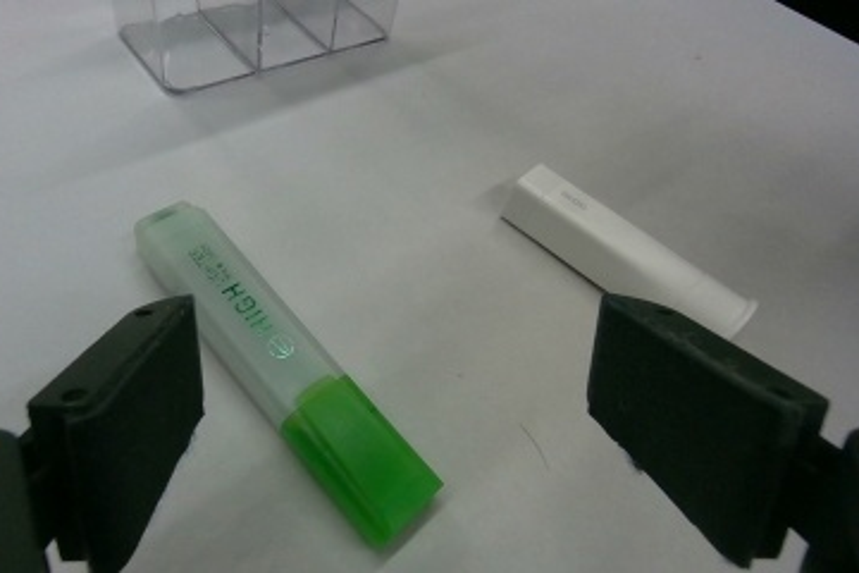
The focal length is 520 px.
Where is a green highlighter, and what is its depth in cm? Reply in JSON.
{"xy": [375, 476], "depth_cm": 13.0}
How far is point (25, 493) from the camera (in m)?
0.05
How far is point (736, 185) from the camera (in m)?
0.25
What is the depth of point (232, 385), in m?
0.15
